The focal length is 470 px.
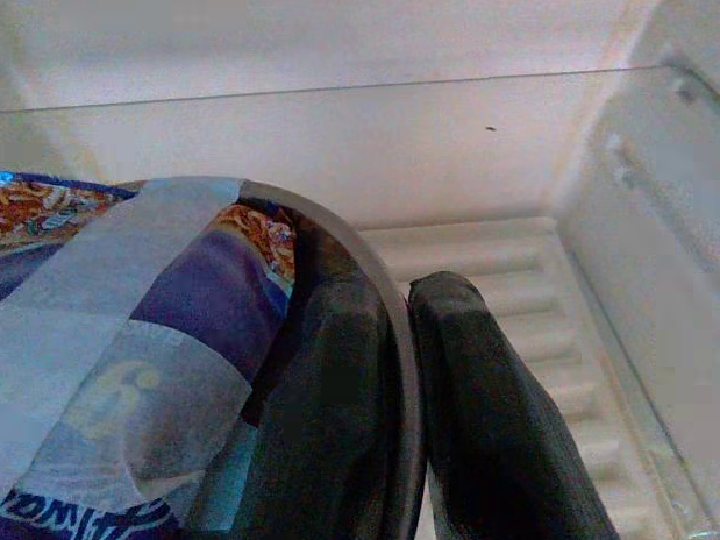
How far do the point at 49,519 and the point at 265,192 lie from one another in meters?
0.088

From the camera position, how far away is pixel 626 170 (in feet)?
0.970

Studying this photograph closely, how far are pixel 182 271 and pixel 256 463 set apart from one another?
2.21 inches

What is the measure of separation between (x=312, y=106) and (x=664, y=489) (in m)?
0.296

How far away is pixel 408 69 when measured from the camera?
24.8 centimetres

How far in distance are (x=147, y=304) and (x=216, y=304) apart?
0.014 m

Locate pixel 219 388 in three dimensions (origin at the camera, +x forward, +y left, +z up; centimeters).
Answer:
(9.1, 2.7, -2.3)

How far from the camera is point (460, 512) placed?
62mm

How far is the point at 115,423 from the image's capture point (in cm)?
7.6

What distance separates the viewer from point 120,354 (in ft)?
0.277

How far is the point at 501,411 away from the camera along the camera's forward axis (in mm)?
60

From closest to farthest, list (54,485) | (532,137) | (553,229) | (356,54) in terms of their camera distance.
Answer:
1. (54,485)
2. (356,54)
3. (532,137)
4. (553,229)

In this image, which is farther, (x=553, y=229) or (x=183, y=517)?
(x=553, y=229)

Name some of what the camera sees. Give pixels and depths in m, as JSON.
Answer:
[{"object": "purple packet", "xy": [162, 332], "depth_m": 0.089}]

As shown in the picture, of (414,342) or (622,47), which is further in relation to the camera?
(622,47)

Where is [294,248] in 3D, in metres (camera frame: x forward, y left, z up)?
(0.127, 0.018, 0.006)

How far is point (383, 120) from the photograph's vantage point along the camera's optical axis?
0.273m

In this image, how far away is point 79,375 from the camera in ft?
0.265
